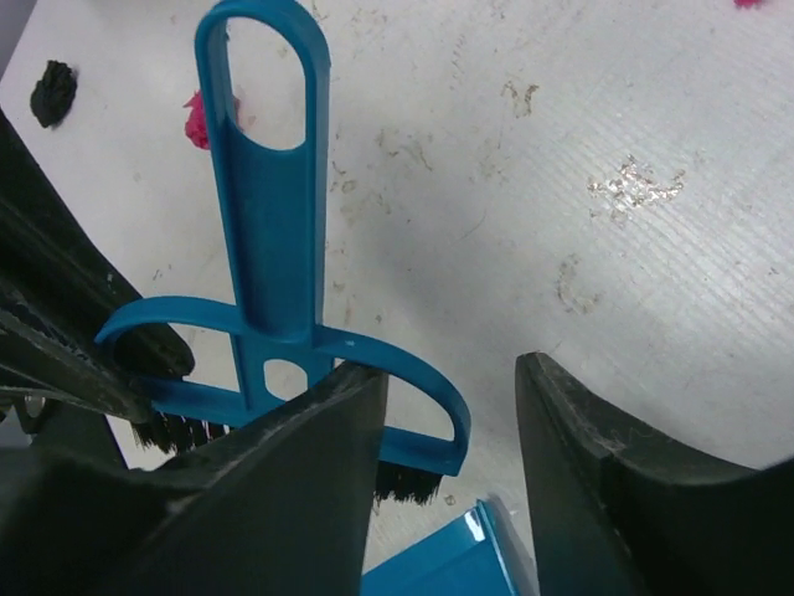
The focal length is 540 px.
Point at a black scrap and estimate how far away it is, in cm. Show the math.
Pixel: (52, 96)
Edge pixels: (39, 123), (68, 66)
Span in pixels = sqrt((68 - 39)^2 + (123 - 66)^2) = 64 px
Real span ≈ 5.7 cm
Depth = focal length * real span / span in pixels = 540 * 5.7 / 64 = 48.1 cm
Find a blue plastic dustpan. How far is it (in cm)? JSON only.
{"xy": [450, 565], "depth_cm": 24.0}
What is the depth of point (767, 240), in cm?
19.4
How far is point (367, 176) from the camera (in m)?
0.290
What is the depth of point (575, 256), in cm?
22.9
